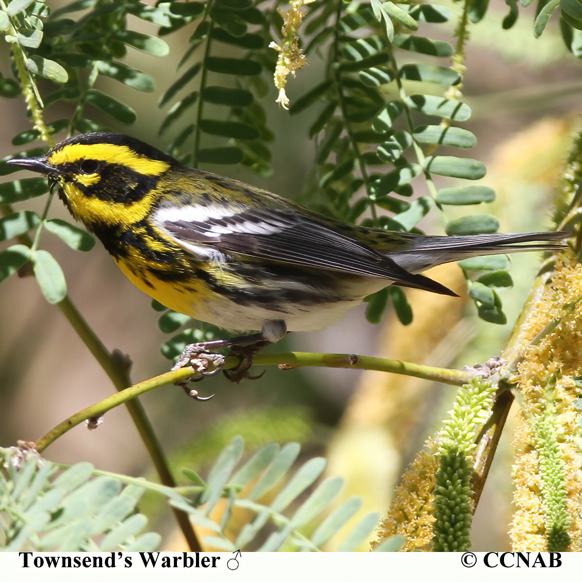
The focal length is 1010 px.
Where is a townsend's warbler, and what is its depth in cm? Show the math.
Position in the image: (238, 243)
Opposite edges: (14, 161), (560, 247)
Span in pixels = √((560 − 14)² + (247 − 161)²) = 553 px
Real span ≈ 12.5 cm
Depth = focal length × real span ÷ span in pixels = 1010 × 12.5 ÷ 553 = 22.8 cm
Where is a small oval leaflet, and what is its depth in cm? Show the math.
Position in the image: (455, 167)
Opposite edges: (426, 163), (486, 170)
Span in pixels = √((486 − 426)² + (170 − 163)²) = 60 px
Real span ≈ 1.3 cm
Depth = focal length × real span ÷ span in pixels = 1010 × 1.3 ÷ 60 = 21.9 cm
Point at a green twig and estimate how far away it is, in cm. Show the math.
Position in the image: (260, 359)
Opposite edges: (36, 444), (470, 374)
Span in pixels = √((470 − 36)² + (444 − 374)²) = 440 px
Real span ≈ 8.3 cm
Depth = focal length × real span ÷ span in pixels = 1010 × 8.3 ÷ 440 = 19.1 cm
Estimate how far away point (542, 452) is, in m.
0.177
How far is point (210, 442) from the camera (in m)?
0.255
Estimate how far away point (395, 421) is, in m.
0.277
